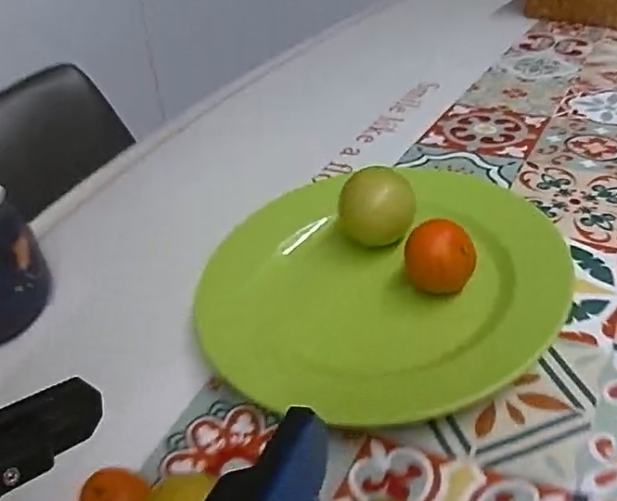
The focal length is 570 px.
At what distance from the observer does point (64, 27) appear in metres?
0.975

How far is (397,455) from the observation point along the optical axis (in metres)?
0.253

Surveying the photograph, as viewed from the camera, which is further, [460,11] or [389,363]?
[460,11]

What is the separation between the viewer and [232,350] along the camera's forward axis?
0.306 m

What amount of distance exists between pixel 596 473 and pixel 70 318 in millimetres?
346

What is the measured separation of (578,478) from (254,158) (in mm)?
394

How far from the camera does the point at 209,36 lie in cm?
128.2

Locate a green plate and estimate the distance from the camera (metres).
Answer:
(324, 356), 0.305 metres

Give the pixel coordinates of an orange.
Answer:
(440, 254)

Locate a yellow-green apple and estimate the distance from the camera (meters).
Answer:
[377, 206], 0.345 meters

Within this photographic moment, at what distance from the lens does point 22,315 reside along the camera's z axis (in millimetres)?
380

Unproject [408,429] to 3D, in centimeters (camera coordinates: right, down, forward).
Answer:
(4.5, 8.6, 26.3)

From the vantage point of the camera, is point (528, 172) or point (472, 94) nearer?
point (528, 172)

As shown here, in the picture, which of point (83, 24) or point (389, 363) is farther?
point (83, 24)

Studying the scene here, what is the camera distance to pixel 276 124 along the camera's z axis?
57.3 cm

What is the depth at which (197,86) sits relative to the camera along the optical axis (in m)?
1.302

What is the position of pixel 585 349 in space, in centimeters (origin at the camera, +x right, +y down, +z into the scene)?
(14.5, 5.4, 27.5)

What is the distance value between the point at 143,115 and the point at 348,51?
62.9 centimetres

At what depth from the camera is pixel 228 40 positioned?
1.334 m

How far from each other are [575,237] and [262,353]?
0.707ft
